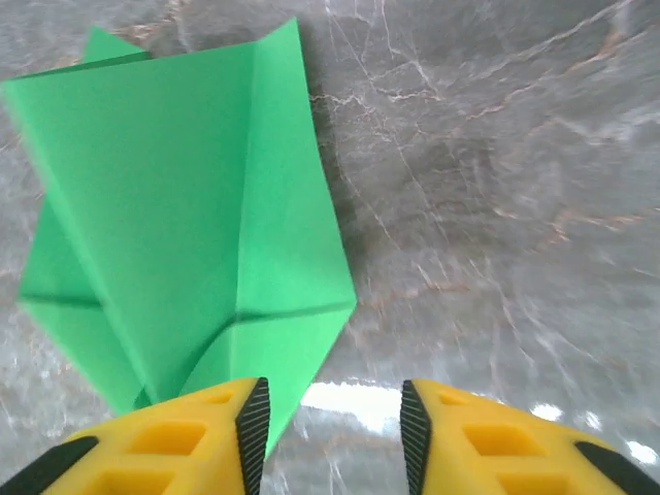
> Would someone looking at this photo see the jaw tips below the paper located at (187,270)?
Yes
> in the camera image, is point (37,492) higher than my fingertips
No
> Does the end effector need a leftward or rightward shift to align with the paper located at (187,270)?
Left
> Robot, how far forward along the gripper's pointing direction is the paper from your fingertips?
About 4.5 cm
